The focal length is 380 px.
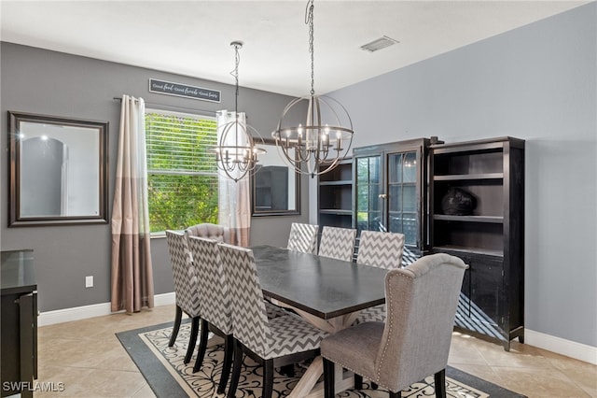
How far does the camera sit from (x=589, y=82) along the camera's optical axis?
9.91 ft

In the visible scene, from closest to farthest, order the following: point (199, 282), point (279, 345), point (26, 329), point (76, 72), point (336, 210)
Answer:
1. point (26, 329)
2. point (279, 345)
3. point (199, 282)
4. point (76, 72)
5. point (336, 210)

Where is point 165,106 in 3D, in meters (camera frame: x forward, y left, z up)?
(4.61, 1.61, 1.13)

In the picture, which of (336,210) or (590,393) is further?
(336,210)

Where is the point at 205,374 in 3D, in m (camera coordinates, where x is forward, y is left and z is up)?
(2.76, 0.67, -1.27)

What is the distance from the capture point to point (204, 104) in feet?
16.1

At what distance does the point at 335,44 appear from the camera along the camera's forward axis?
3770 mm

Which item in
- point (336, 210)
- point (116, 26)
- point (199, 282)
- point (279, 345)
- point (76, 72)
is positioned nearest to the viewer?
point (279, 345)

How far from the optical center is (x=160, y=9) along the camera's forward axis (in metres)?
3.07

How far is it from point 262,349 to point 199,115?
3537 millimetres

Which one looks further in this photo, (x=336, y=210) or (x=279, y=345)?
(x=336, y=210)

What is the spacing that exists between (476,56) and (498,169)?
45.5 inches

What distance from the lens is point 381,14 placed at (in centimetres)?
316

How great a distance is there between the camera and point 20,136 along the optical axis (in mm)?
3746

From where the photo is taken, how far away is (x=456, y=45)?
3.83 meters

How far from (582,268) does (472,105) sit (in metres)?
1.77

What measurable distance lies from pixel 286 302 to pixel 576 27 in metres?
3.20

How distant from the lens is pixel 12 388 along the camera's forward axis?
1.59 meters

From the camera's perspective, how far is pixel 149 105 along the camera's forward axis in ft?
14.8

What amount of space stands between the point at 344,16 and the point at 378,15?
0.28m

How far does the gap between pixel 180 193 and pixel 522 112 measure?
3.85 meters

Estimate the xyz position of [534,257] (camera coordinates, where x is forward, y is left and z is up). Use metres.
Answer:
(3.33, -2.07, -0.51)

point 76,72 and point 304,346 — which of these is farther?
point 76,72
